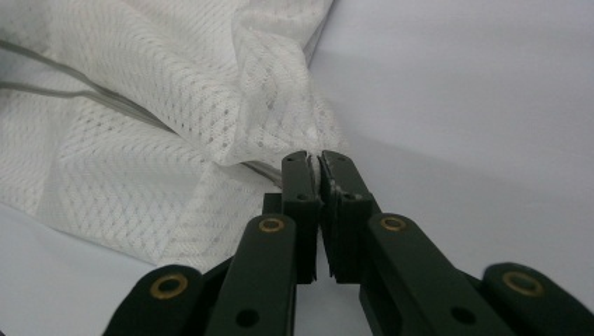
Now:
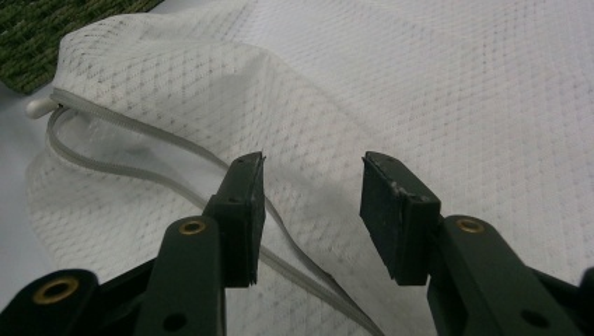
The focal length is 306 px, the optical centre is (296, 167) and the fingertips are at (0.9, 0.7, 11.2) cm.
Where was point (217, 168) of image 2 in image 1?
[46, 66]
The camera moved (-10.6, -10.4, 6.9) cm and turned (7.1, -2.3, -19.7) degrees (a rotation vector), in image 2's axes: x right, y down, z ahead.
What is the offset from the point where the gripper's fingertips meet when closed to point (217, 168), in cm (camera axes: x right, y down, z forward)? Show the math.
Match in image 1: (46, 66)
Lens distortion: small
Corrected for the turn = (46, 66) rotated by (-7.1, 2.3, 19.7) degrees = (115, 39)
Disparity in y = 39 − 168 = -129 px
Pixels from centre = 39 − 167 = -128 px
Depth = (focal length × move down − pixels from centre × move ahead) / disparity = (306 × (-10.4) − (-128) × 6.9) / (-129) = (-3182.4 − (-883.2)) / (-129) = -2299.2 / (-129) = 17.8 cm
Right of the camera = (x − centre x) × depth / focal length = (217 − 296) × 17.8 / 306 = -4.6 cm
Down from the camera = (y − centre y) × depth / focal length = (168 − 167) × 17.8 / 306 = 0.1 cm
From the fingertips = (right, down, depth) − fingertips = (-4.6, 0.1, 17.8) − (0.9, 0.7, 11.2) = (-5.5, -0.6, 6.6) cm
Would closing now pinch that exact spot? no
